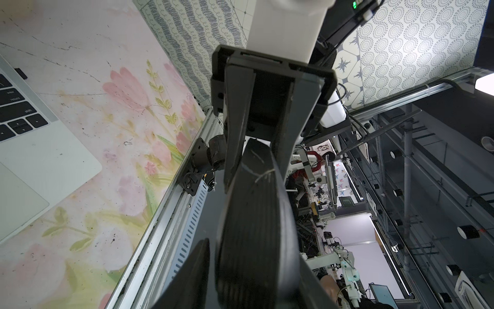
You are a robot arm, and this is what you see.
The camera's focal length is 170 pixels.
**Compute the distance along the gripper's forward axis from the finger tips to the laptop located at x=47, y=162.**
150 millimeters

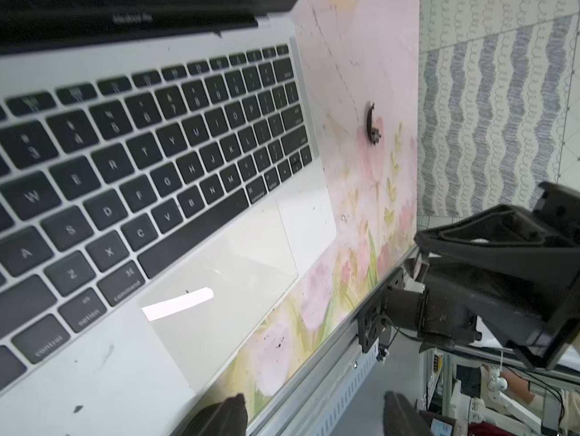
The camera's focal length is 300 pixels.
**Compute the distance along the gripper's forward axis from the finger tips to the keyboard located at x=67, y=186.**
77 millimeters

